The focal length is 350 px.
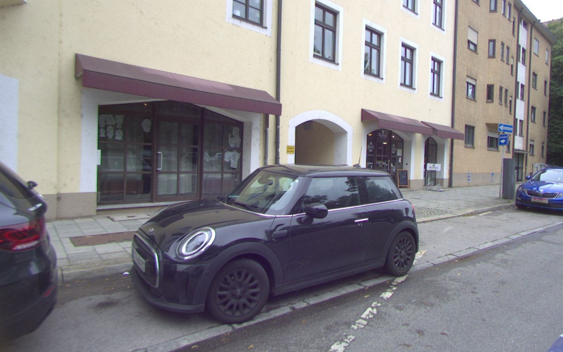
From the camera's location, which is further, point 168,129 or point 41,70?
point 168,129

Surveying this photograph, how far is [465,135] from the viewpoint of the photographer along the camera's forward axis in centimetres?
1941

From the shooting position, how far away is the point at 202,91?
8.12 meters

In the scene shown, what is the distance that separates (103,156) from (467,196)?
1292 centimetres

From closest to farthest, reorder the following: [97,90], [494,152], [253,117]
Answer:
1. [97,90]
2. [253,117]
3. [494,152]

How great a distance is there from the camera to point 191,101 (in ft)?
26.2

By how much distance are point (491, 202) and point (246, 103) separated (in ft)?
30.8

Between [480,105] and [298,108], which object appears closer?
[298,108]

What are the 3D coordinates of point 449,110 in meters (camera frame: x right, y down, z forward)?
(8.92, -3.35, 18.01)

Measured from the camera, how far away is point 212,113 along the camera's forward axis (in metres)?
10.1

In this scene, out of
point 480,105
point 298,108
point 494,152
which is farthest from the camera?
point 494,152

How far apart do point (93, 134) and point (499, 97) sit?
2294 cm

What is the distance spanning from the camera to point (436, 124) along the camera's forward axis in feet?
53.9

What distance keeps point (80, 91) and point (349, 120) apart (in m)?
8.74

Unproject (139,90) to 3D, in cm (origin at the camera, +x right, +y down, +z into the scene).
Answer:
(-293, -171, 721)

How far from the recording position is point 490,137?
22.3 meters

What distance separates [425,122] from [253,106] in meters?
9.73

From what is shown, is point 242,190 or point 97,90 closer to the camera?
point 242,190

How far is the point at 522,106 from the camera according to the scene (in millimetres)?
26393

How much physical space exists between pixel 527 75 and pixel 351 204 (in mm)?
30517

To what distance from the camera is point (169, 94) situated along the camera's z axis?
25.0ft

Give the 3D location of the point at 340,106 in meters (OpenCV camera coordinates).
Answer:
(2.16, -2.44, 12.46)

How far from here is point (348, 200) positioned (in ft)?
14.7
